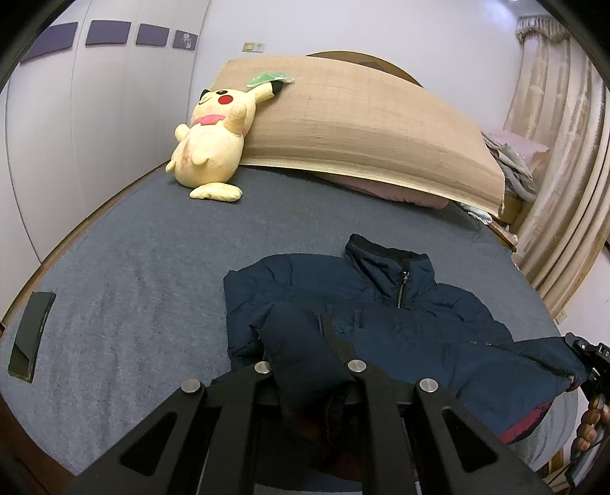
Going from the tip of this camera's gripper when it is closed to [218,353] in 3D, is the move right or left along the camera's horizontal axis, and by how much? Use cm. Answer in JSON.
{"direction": "left", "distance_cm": 9.7}

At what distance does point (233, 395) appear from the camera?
0.067 metres

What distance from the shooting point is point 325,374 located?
0.075 m

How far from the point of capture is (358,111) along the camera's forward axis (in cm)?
57.6

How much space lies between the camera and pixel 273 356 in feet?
0.287

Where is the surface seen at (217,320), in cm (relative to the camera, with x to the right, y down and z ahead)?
(-10.8, 7.6, 27.5)

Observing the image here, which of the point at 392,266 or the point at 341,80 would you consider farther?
the point at 341,80

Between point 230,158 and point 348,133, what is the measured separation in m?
0.337

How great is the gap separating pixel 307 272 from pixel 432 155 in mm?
567

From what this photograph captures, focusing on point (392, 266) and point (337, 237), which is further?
point (337, 237)

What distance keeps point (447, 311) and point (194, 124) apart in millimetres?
707

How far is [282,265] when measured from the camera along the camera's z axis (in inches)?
13.65

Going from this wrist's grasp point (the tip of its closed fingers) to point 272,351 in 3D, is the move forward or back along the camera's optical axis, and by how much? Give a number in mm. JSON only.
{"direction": "back", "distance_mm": 41}

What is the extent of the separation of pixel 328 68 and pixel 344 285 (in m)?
0.759

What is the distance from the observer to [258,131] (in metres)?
0.607

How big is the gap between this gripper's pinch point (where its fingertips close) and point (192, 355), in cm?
17.6

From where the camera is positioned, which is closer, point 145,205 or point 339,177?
point 145,205

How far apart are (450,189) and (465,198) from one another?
0.076 meters

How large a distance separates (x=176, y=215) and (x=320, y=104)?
51.0 cm

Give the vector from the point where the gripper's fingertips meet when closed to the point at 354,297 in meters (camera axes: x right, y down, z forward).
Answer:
(0.076, 0.022, 0.210)

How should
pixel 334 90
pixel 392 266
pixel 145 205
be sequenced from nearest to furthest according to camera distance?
1. pixel 392 266
2. pixel 145 205
3. pixel 334 90

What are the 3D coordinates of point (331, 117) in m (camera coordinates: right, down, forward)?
(0.082, -0.409, 0.577)

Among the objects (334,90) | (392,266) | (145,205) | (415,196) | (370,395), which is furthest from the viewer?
(415,196)

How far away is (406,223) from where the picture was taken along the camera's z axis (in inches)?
24.90

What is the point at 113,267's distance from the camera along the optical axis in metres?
0.282

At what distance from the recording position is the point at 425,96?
63.8cm

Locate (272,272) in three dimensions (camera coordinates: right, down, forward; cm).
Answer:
(-4.5, 1.8, 33.3)
